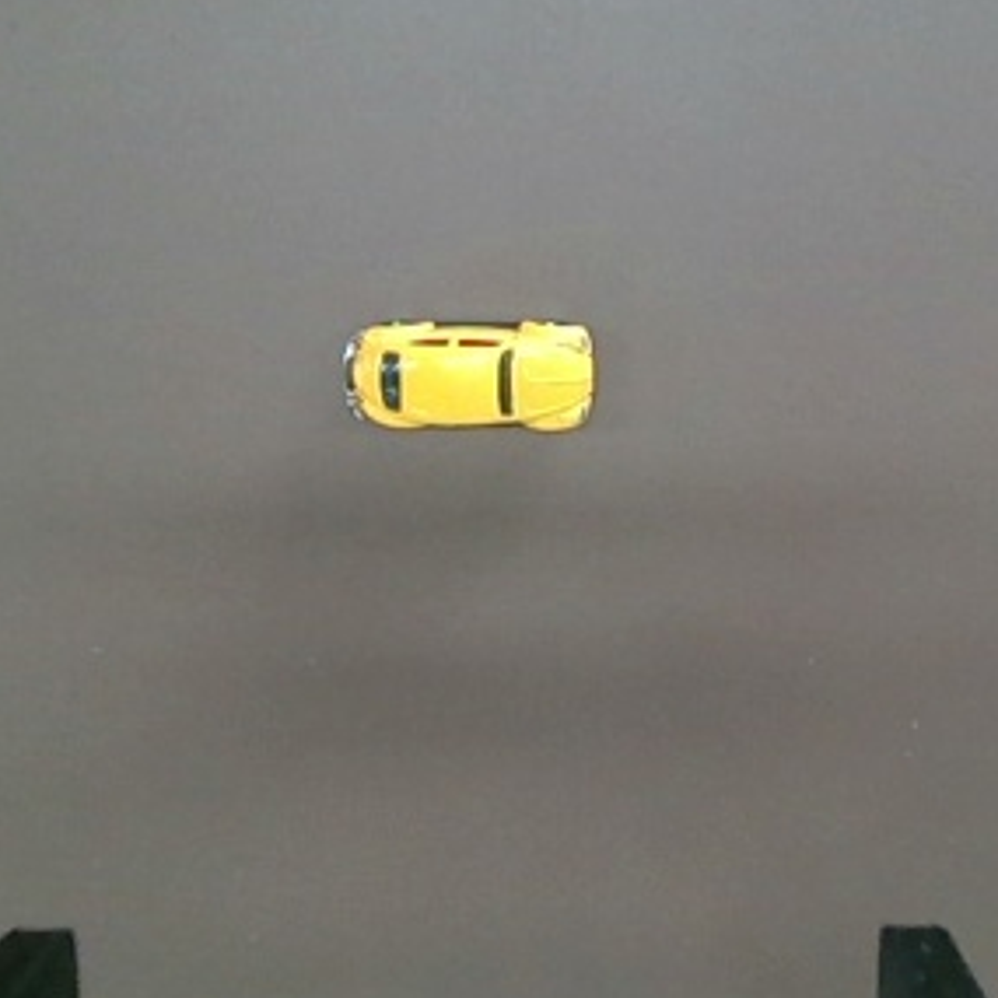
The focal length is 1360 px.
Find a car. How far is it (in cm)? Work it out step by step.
Position in the image: (470, 372)
Endpoints: (347, 372), (592, 377)
Apparent span = sqrt((592 - 347)^2 + (377 - 372)^2) = 245 px
Real span: about 10.8 cm
Depth = focal length * real span / apparent span = 1360 * 10.8 / 245 = 60.0 cm
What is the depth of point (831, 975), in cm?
68.3
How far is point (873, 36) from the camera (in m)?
0.586
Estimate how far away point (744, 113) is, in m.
0.593
